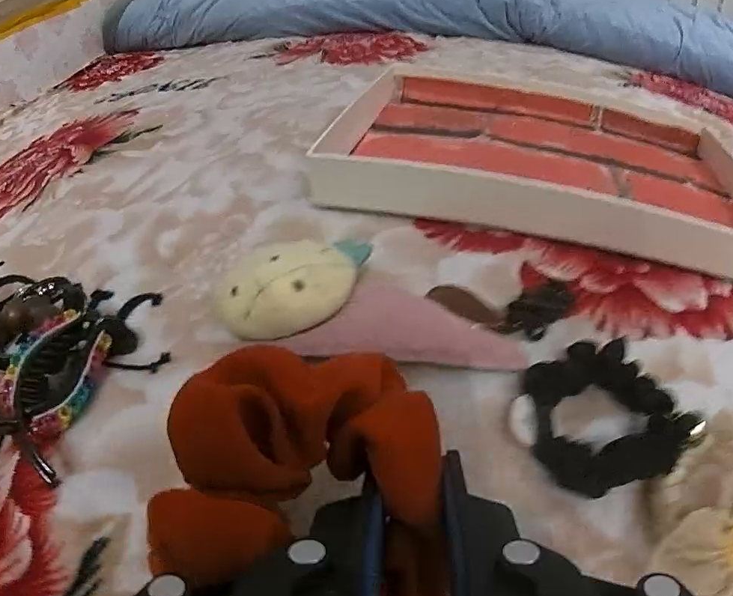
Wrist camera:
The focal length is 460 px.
Query: dist the shallow white brick-lined tray seen at (528, 200) to the rust-orange fabric scrunchie seen at (290, 421)?
Result: around 0.186 metres
Query: Nearer to camera: point (192, 215), or the rust-orange fabric scrunchie seen at (290, 421)?
Result: the rust-orange fabric scrunchie seen at (290, 421)
Query: How far into the scene is point (396, 358), counting from the camera?
Result: around 0.178 metres
Query: i need the depth for the shallow white brick-lined tray seen at (528, 200)
Result: around 0.236 metres
Query: Point (377, 317) is it farther from camera than point (332, 493)? Yes or no?
Result: yes
Query: Estimate how far from the lens point (516, 413) is.
Result: around 0.160 metres
